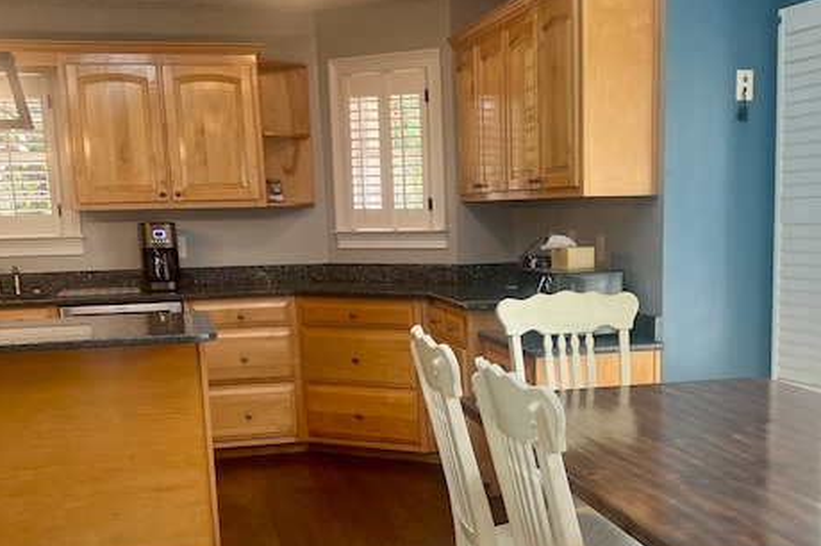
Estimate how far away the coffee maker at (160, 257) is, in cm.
594.1
